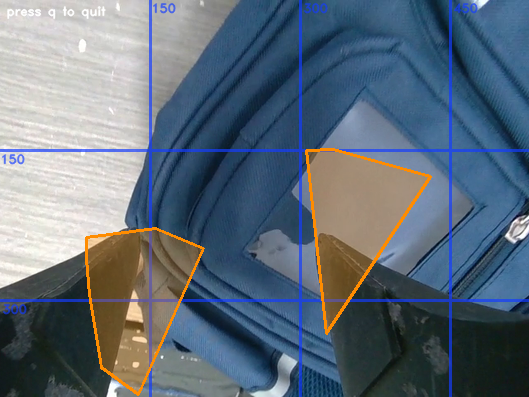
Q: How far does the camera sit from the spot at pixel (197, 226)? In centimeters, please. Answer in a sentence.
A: The range from the camera to the spot at pixel (197, 226) is 16.6 centimetres.
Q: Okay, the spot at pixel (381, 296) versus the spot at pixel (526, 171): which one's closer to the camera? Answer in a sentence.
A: In this photo, of the spot at pixel (381, 296) and the spot at pixel (526, 171), the one closer to the camera is the spot at pixel (381, 296).
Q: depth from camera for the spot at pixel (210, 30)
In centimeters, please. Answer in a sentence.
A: The camera sees the spot at pixel (210, 30) at a depth of 19.5 centimetres.
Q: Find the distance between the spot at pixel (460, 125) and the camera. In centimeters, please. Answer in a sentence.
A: Seen from the camera, the spot at pixel (460, 125) lies at a depth of 15.8 centimetres.
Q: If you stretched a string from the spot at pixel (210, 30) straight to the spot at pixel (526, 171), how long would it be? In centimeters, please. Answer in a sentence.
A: A straight line from the spot at pixel (210, 30) to the spot at pixel (526, 171) would be 16.9 centimetres long.
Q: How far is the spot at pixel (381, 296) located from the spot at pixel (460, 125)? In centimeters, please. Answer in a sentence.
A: Measured in 3D, the distance from the spot at pixel (381, 296) to the spot at pixel (460, 125) is 10.5 centimetres.
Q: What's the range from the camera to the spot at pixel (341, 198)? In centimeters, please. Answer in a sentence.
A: The camera is separated from the spot at pixel (341, 198) by 17.2 centimetres.
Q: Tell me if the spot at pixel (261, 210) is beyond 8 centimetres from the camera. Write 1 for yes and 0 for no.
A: 1
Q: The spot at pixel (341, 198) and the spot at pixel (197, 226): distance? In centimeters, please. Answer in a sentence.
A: The real-world distance between the spot at pixel (341, 198) and the spot at pixel (197, 226) is approximately 6.9 centimetres.
